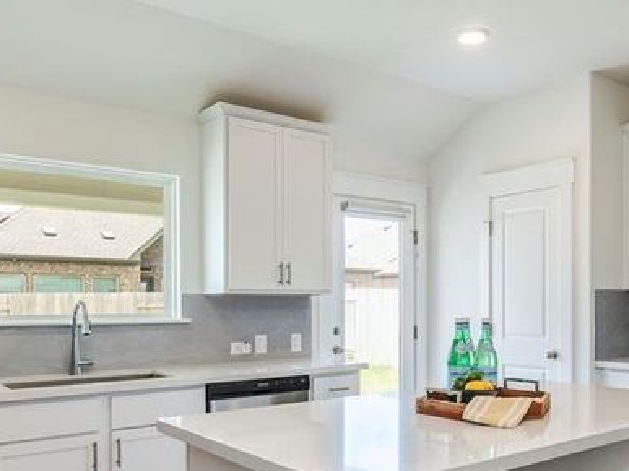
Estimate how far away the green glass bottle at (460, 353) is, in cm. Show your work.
Edges: (460, 318), (460, 387)
Real span ≈ 24.2 cm
Span in the image = 387 - 318 = 69 px
Focal length ≈ 690 px
Distance = focal length × real span / span in the image = 690 × 24.2 / 69 = 242.0 cm
